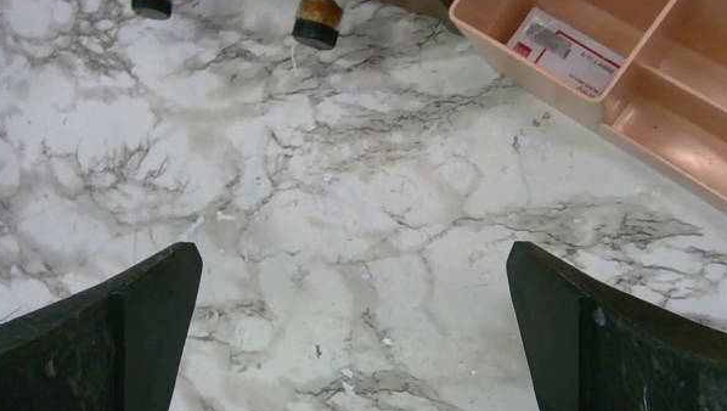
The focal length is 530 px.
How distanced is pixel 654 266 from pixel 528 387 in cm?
10.0

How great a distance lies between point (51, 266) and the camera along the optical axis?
0.506 meters

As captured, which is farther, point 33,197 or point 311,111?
point 33,197

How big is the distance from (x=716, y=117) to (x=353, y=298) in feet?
0.774

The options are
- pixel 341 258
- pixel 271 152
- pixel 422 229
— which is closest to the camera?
pixel 422 229

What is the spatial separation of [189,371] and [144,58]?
0.886ft

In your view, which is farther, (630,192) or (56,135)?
(56,135)

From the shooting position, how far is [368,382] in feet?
1.168

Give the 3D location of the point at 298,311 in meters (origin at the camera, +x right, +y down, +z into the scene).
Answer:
(-0.046, 0.076, 0.383)

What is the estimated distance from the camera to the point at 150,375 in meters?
0.117

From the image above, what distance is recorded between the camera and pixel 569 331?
104 mm

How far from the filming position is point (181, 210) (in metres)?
0.436

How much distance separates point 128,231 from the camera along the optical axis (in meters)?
0.462

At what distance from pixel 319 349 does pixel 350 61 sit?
0.671 feet

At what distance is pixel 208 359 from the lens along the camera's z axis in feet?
1.368

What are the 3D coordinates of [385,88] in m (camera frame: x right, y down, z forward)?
(0.016, -0.080, 0.359)

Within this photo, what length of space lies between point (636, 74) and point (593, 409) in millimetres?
195

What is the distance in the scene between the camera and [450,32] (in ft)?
1.117

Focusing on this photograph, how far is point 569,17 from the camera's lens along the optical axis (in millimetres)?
301

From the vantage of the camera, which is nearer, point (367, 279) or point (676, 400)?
point (676, 400)

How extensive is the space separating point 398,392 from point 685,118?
0.234 meters

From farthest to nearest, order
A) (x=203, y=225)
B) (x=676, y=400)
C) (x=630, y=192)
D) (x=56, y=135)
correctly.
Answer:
(x=56, y=135)
(x=203, y=225)
(x=630, y=192)
(x=676, y=400)

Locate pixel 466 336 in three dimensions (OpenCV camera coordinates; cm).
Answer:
(6.4, 8.1, 32.8)
